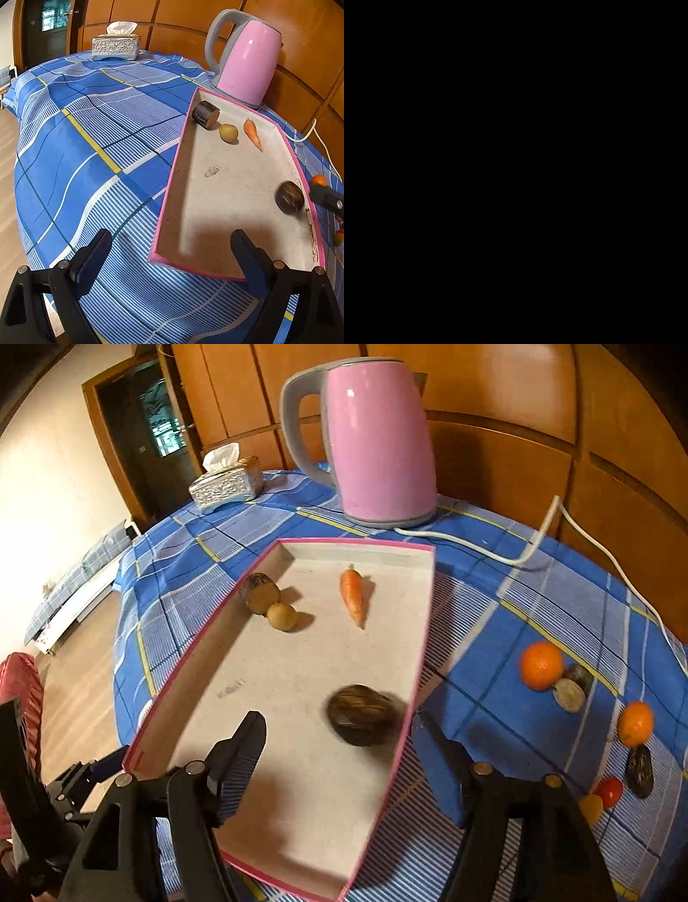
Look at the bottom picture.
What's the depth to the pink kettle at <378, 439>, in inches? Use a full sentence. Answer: The z-distance from the camera to the pink kettle at <378, 439> is 9.3 inches.
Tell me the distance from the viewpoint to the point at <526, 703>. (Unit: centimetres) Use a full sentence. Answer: Along the camera's viewing axis, the point at <526, 703> is 16.3 centimetres out.
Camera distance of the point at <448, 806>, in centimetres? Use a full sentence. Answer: In camera coordinates, the point at <448, 806> has a depth of 6.8 centimetres.
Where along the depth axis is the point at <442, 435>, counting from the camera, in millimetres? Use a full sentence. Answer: The estimated depth of the point at <442, 435> from the camera is 316 millimetres.
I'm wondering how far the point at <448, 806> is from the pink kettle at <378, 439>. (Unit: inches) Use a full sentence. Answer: The estimated distance from the point at <448, 806> to the pink kettle at <378, 439> is 13.2 inches.
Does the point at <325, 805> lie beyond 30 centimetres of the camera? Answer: no
